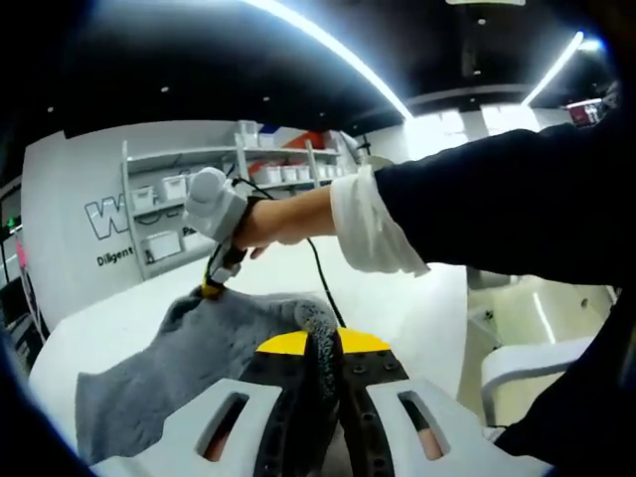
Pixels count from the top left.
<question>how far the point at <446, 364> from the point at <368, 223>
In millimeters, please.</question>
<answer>167 mm</answer>
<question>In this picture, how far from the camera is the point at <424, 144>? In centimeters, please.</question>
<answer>460 cm</answer>
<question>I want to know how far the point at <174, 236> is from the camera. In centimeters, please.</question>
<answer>197 cm</answer>
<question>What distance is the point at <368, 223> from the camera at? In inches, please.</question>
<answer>8 in</answer>
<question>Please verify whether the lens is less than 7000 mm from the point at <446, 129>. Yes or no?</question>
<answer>yes</answer>
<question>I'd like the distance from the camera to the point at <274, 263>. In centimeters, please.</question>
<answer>66 cm</answer>
